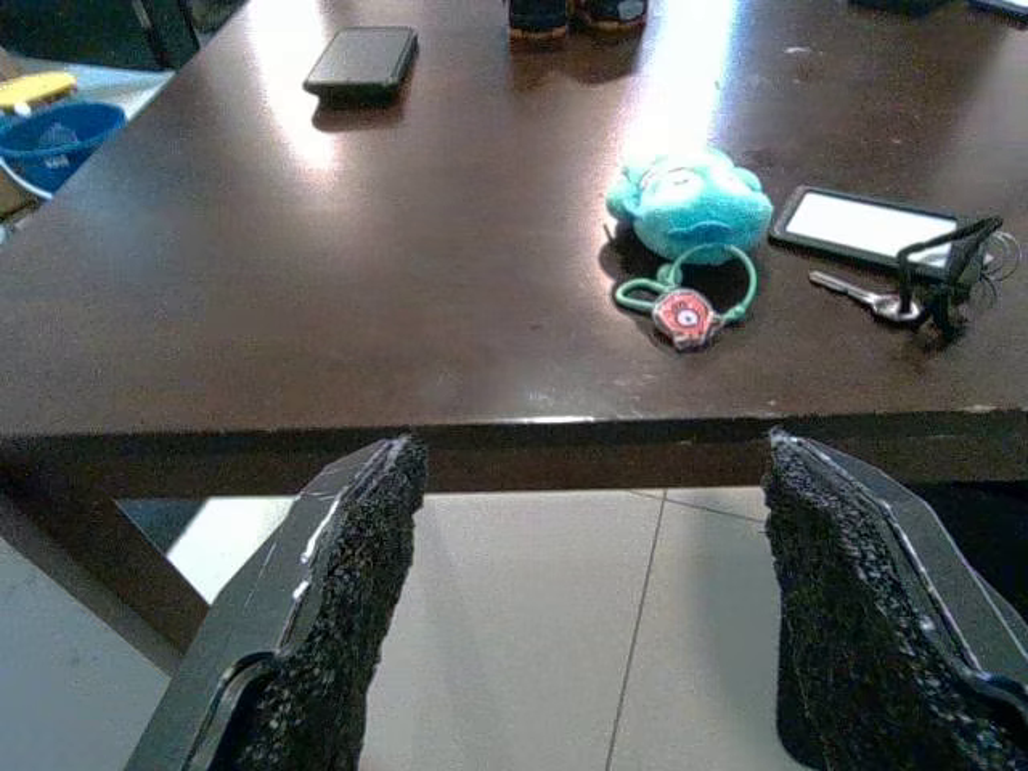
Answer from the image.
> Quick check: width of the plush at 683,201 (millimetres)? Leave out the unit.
77
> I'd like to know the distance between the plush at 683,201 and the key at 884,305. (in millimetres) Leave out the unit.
108
